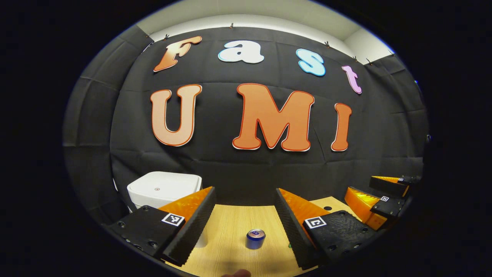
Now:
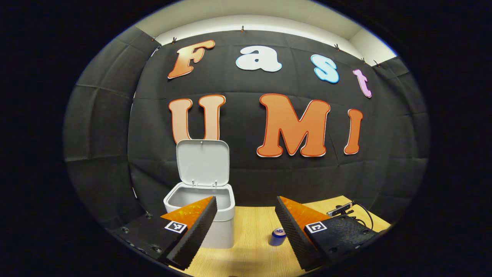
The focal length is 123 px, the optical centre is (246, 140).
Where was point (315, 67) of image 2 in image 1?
[300, 60]
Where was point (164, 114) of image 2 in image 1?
[146, 106]
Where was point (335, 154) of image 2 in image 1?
[321, 150]
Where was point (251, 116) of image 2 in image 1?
[228, 106]
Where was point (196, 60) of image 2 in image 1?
[181, 54]
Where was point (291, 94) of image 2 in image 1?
[272, 85]
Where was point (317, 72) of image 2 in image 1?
[301, 65]
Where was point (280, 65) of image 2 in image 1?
[262, 57]
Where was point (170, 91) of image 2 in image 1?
[154, 84]
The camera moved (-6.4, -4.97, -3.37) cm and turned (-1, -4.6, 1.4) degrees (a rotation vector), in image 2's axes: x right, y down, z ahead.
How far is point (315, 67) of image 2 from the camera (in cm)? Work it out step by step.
Match in image 1: (300, 60)
Lens distortion: too large to triangulate
Depth ≈ 49.7 cm
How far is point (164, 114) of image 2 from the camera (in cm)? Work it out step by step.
Match in image 1: (146, 106)
Lens distortion: too large to triangulate
Depth ≈ 55.7 cm
